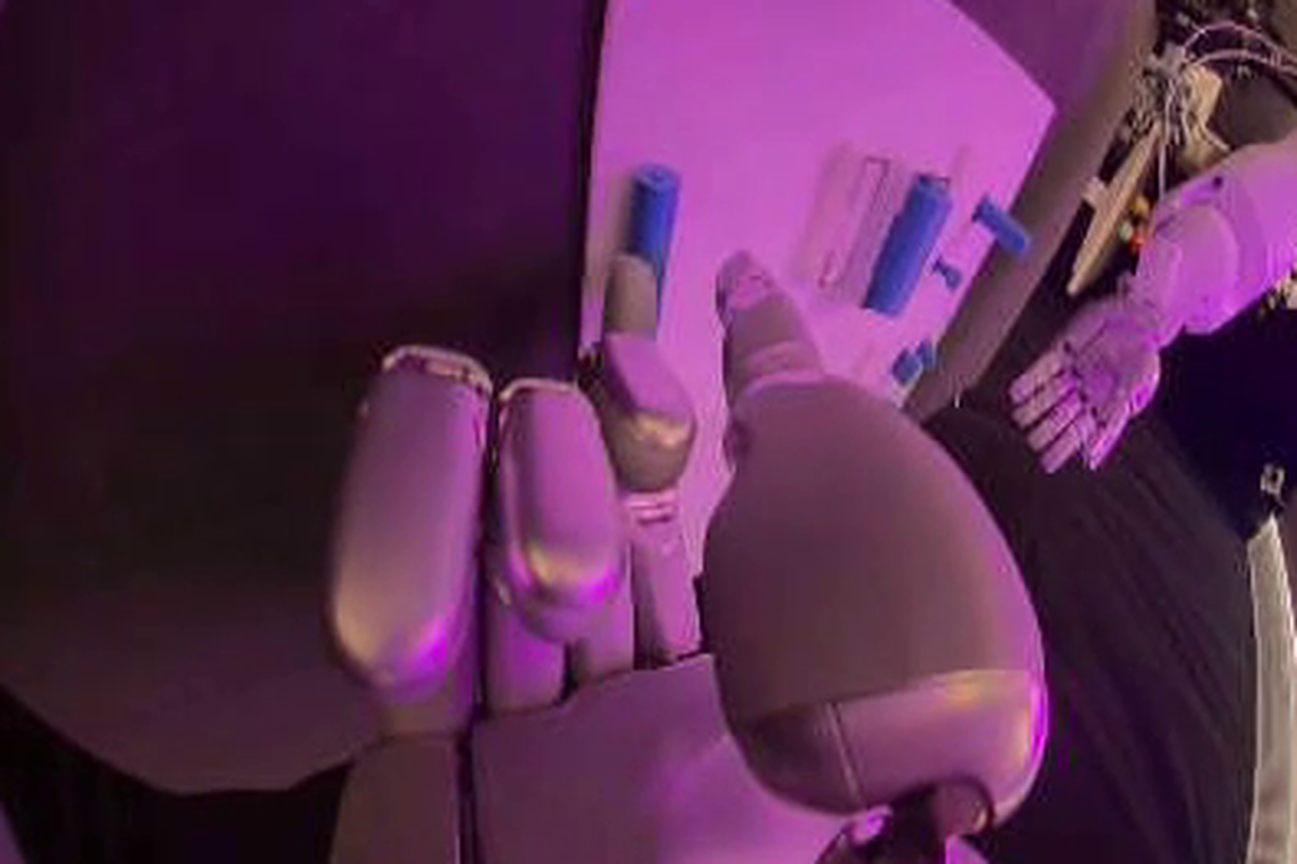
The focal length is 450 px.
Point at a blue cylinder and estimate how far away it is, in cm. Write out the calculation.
Pixel: (924, 211)
Edge pixels: (880, 309), (938, 180)
Span in pixels = sqrt((938 - 880)^2 + (309 - 180)^2) = 141 px
Actual span: about 6.2 cm
Distance from the camera = focal length * actual span / span in pixels = 450 * 6.2 / 141 = 19.8 cm
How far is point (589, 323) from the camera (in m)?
0.155
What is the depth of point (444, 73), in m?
0.084
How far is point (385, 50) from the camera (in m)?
0.072
